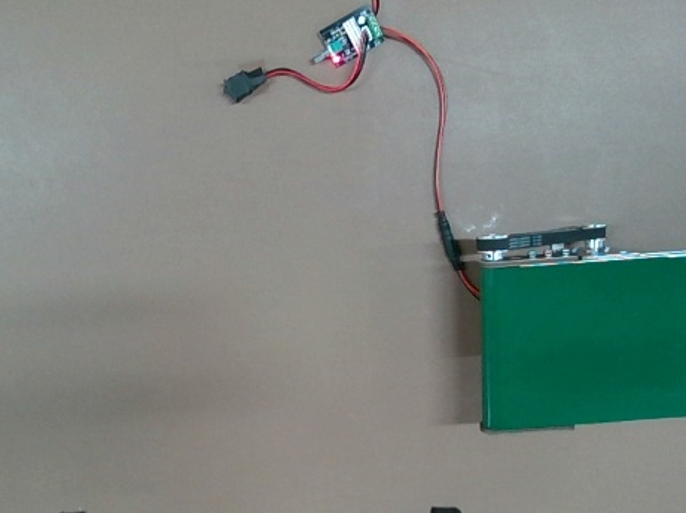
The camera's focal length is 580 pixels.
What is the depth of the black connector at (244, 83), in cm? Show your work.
Real size ≈ 3.9 cm
Opposite edges: (225, 94), (263, 74)
Apparent size = √((263 - 225)² + (94 - 74)²) = 43 px
Depth = focal length × real size / apparent size = 580 × 3.9 / 43 = 52.6 cm
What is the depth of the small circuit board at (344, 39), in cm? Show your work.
Real size ≈ 6.3 cm
Opposite edges: (314, 57), (377, 21)
Apparent size = √((377 - 314)² + (57 - 21)²) = 73 px
Depth = focal length × real size / apparent size = 580 × 6.3 / 73 = 50.1 cm
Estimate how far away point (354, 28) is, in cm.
50.9
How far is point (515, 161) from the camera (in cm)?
53.8
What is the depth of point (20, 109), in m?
0.535
